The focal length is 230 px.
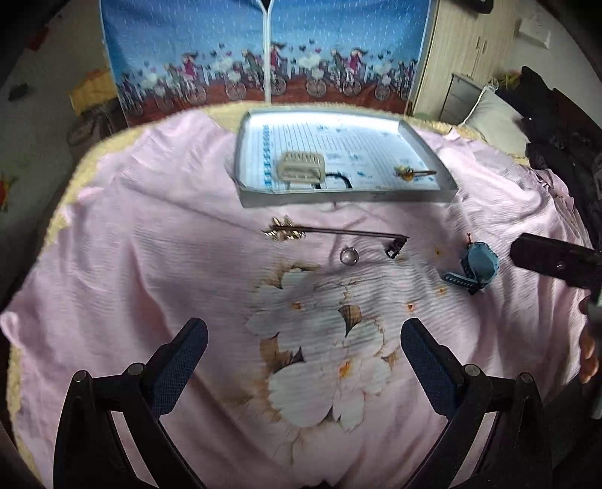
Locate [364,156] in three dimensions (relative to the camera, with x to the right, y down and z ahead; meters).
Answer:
(0.109, -0.172, 0.373)

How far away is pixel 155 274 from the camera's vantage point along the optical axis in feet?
0.62

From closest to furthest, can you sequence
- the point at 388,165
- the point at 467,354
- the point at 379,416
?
the point at 379,416 → the point at 467,354 → the point at 388,165

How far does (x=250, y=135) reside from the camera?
38.4cm

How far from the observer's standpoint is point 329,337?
0.570ft

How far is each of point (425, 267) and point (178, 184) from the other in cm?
33.8

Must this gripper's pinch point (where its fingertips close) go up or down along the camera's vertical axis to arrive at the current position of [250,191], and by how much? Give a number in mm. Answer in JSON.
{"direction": "up", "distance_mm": 111}

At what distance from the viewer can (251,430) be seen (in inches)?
4.64

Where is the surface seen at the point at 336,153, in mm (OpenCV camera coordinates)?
(59, -172, 368)

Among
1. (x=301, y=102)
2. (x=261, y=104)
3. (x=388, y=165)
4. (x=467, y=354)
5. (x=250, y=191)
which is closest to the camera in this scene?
(x=467, y=354)

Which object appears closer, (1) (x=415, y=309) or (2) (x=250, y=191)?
(1) (x=415, y=309)

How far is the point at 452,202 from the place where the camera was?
33.0cm

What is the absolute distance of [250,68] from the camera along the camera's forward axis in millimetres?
742

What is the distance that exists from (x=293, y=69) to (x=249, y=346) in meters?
1.07

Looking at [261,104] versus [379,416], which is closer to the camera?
[379,416]

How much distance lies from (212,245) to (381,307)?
18.0 centimetres

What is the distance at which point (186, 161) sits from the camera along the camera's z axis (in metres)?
0.29

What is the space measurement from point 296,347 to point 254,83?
1081 mm

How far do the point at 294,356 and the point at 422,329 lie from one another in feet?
0.33

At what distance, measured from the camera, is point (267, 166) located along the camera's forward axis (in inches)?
13.23

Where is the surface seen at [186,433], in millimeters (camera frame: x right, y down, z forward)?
(-78, 122, 106)

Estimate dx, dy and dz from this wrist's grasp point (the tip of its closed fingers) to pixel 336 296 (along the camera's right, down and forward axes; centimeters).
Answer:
(3.1, 0.4, 7.4)

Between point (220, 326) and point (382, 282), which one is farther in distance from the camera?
point (382, 282)

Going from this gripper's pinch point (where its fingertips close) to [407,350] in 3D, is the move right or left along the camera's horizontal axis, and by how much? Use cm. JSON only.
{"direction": "right", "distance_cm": 5.0}

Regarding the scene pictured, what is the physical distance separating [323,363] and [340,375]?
1.6cm

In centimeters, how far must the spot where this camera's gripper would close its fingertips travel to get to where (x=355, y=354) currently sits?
7.0

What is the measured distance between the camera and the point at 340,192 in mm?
287
